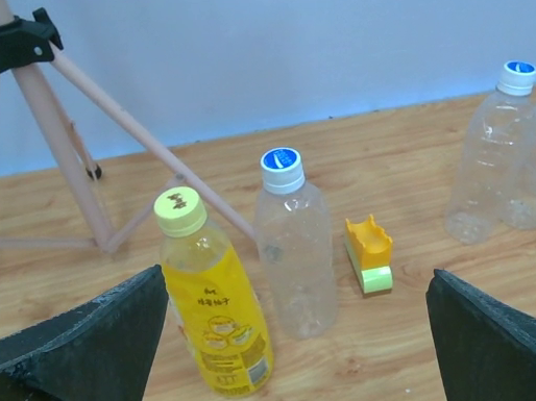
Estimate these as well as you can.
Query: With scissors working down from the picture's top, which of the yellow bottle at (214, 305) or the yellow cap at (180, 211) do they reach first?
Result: The yellow cap.
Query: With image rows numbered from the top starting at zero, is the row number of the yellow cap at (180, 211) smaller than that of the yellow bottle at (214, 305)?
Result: Yes.
